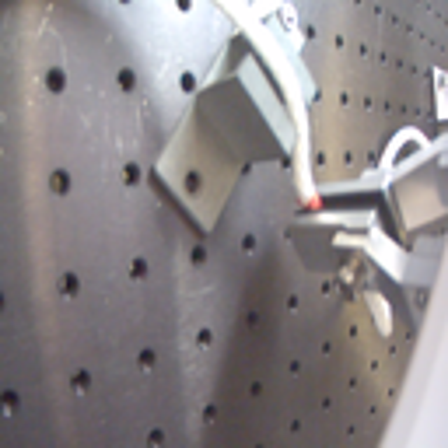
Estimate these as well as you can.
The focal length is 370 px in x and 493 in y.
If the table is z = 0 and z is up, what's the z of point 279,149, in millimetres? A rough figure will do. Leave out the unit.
26
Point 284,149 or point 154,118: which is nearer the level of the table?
point 154,118
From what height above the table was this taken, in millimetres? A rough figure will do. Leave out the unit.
117
